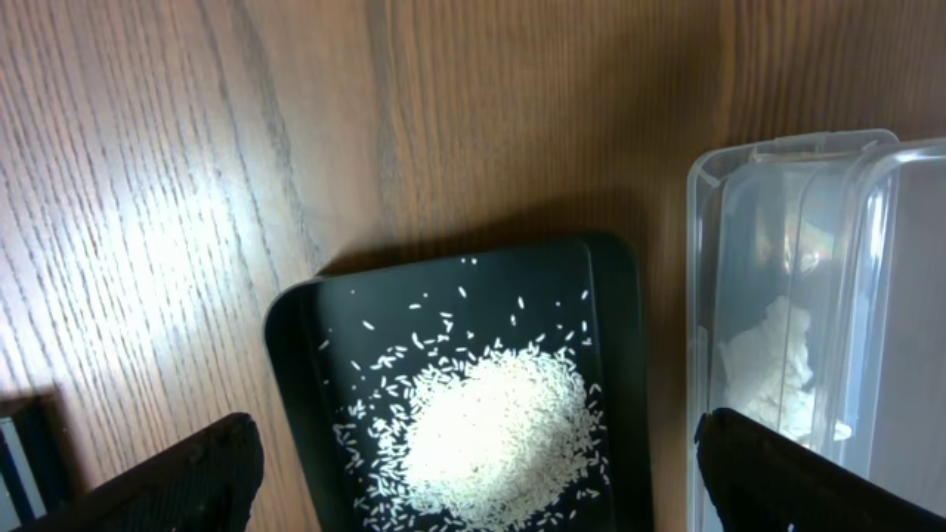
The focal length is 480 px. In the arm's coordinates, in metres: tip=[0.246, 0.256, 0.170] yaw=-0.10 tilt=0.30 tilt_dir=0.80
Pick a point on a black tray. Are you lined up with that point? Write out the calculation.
Black tray: pixel (543, 274)
Going straight down, the gripper lands at: (414, 255)
Offset right in the image ≈ 0.075 m
Offset up in the image ≈ -0.012 m
Image right, in the arm's axes = (cos(yaw), sin(yaw)) = (cos(-0.10), sin(-0.10)) = (0.995, -0.100)
Image up, in the arm's axes = (-sin(yaw), cos(yaw)) = (0.100, 0.995)
Move = offset right × image right + offset up × image up = 0.075 × (0.995, -0.100) + (-0.012) × (0.100, 0.995) = (0.073, -0.019) m
Target = tip + move = (0.246, 0.256) + (0.073, -0.019) = (0.319, 0.237) m
Length of the move = √(0.073² + (-0.019)²) = 0.075 m
Lined up (within 0.02 m)? 0.075 ≥ 0.02, so no
